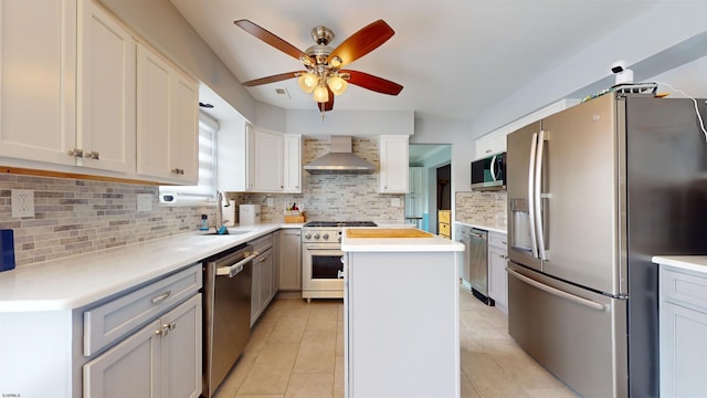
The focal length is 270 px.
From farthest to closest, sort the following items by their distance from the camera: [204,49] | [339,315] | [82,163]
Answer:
[339,315]
[204,49]
[82,163]

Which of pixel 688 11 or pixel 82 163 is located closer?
pixel 82 163

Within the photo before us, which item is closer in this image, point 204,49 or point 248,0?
point 248,0

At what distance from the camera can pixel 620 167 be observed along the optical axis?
143 centimetres

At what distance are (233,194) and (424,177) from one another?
516 cm

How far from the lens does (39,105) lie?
0.99 metres

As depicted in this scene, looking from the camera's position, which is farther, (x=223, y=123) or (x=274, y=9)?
(x=223, y=123)

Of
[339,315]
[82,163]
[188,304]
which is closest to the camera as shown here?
[82,163]

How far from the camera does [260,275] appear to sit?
103 inches

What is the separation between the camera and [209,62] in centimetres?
220

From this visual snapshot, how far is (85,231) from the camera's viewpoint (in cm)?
145

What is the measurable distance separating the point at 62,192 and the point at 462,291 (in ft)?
12.8

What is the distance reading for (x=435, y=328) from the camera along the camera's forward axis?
4.60 ft

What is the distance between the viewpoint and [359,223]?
3559 mm

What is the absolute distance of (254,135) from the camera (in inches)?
135

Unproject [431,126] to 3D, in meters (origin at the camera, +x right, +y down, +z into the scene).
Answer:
(1.16, -1.08, 4.08)

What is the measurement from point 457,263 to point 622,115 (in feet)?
3.79

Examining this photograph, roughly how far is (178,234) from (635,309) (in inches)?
119

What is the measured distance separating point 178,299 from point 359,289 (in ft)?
2.86

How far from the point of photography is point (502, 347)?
2230mm

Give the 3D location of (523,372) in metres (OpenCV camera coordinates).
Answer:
(1.18, 1.21, 1.92)

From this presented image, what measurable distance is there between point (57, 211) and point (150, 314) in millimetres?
731

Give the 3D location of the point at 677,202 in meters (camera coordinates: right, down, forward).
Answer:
(1.69, 0.02, 1.43)
